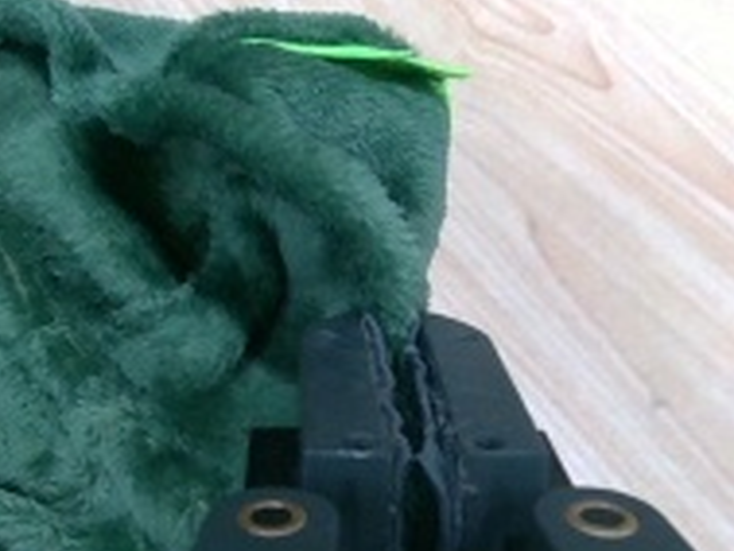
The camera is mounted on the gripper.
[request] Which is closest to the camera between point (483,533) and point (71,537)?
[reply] Point (483,533)
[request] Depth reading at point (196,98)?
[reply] 11.7 centimeters
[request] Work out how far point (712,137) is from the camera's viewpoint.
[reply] 24.4 centimeters
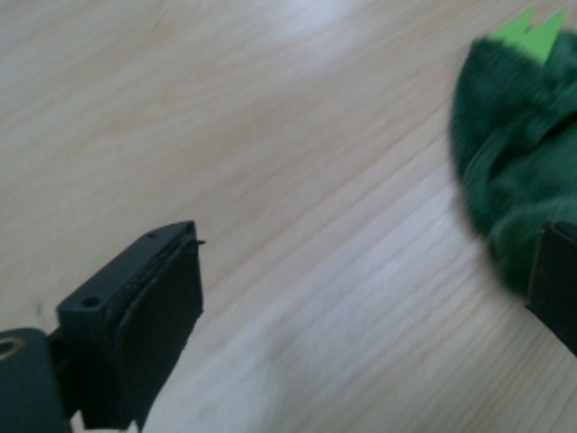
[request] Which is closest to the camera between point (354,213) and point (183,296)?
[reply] Point (183,296)
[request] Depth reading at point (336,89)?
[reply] 19.8 centimeters
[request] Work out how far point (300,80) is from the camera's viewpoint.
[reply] 20.4 centimeters
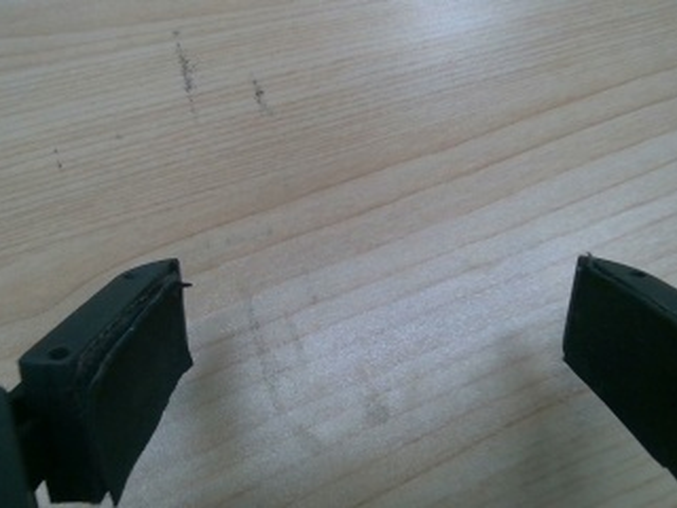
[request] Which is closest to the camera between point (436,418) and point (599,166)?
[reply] Point (436,418)
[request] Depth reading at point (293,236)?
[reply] 12.7 centimeters
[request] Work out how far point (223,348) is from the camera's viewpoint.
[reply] 11.4 centimeters
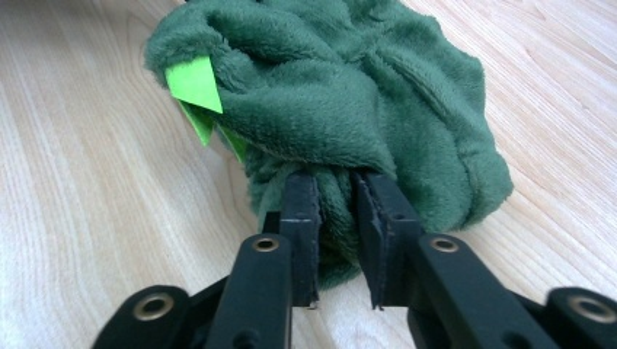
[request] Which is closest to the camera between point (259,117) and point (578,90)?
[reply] Point (259,117)
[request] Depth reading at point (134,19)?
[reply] 19.8 centimeters
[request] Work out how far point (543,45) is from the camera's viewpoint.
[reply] 23.7 centimeters
